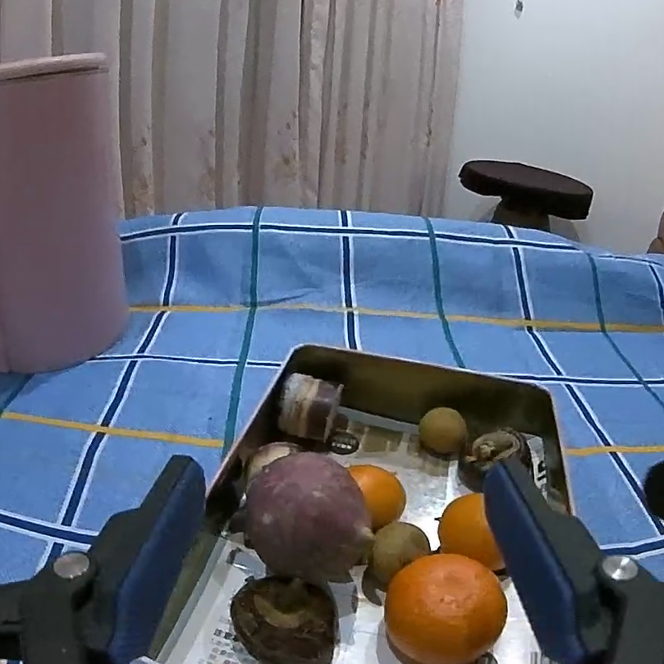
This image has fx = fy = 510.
nearest pick (the blue checked cloth at 566,313, the purple round fruit at 306,514): purple round fruit
the purple round fruit at 306,514 - width (inches): 1.7
the tall pink jug at 29,129 depth value (inches): 9.7
